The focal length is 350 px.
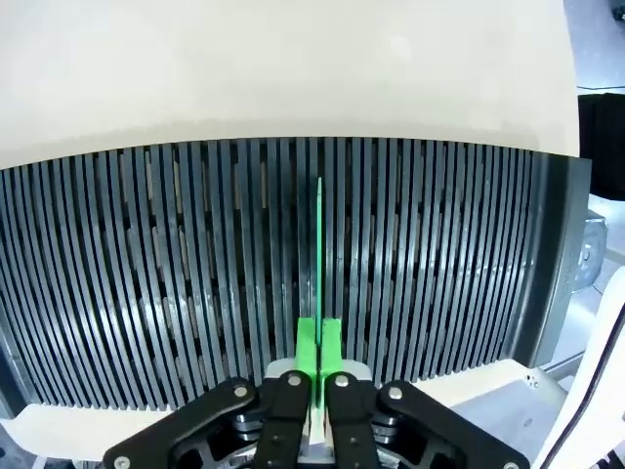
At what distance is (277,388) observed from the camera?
0.331ft

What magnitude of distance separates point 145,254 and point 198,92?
10.0cm

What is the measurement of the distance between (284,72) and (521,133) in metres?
0.190

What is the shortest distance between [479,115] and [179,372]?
0.914ft

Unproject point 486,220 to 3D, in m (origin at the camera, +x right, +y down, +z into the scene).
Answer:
(0.121, -0.016, 0.222)

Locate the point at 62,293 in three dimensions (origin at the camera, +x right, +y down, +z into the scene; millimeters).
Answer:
(-159, 32, 180)

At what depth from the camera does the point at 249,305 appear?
0.205 m

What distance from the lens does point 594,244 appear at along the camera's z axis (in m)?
0.925

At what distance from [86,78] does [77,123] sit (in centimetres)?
2.9

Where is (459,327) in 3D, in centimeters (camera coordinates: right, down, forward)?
(11.0, 6.3, 24.1)

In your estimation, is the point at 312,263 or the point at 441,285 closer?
the point at 312,263

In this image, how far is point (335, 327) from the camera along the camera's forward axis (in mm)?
140

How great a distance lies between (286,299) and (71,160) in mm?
153

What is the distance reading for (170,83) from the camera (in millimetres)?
181

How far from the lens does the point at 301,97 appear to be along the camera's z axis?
0.199 metres

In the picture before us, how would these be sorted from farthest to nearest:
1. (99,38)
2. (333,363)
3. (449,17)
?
1. (449,17)
2. (99,38)
3. (333,363)

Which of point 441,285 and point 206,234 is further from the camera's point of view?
point 441,285

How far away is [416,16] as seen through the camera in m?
0.195

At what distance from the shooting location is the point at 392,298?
8.97 inches

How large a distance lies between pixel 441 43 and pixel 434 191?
10.7cm

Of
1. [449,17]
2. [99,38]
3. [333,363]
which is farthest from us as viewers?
[449,17]

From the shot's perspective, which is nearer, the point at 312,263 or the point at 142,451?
the point at 142,451

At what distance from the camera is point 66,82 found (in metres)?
0.163
